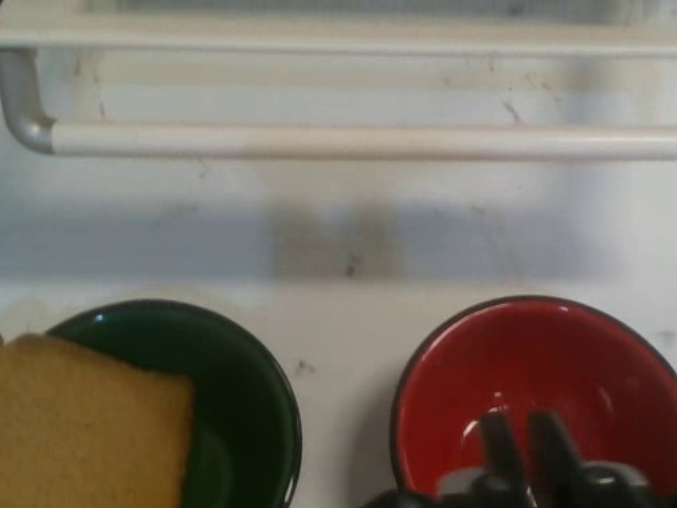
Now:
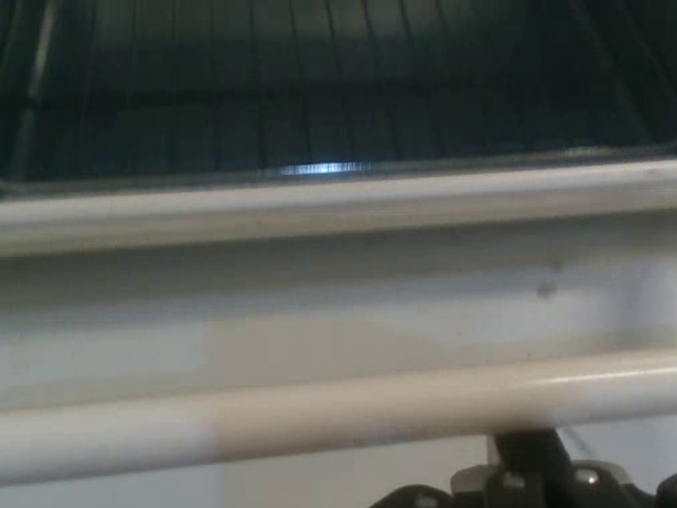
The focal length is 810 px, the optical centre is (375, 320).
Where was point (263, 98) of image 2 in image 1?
out of view
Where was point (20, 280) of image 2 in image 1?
out of view
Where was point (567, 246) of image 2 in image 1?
out of view
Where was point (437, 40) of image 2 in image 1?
out of view
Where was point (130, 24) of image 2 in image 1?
out of view
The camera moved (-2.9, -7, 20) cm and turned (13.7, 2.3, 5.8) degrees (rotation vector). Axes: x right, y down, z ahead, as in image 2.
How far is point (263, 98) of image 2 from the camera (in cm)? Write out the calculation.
Same point in image 1: out of view, so can't triangulate
Depth ~ 53.0 cm
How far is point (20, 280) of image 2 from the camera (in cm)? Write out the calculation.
Same point in image 1: out of view, so can't triangulate
Depth ~ 43.1 cm
